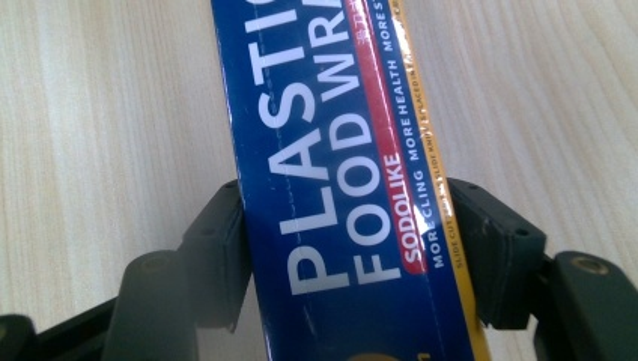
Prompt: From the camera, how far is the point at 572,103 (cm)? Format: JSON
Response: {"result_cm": 12.9}

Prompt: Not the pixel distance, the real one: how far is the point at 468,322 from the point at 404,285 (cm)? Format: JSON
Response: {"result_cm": 1.6}

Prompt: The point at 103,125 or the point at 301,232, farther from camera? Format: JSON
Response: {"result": "point at 103,125"}

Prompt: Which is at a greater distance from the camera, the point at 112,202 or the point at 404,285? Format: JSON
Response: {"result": "point at 112,202"}

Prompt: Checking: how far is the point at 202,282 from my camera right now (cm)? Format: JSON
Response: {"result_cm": 6.8}

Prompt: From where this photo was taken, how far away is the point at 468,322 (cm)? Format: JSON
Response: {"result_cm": 7.2}

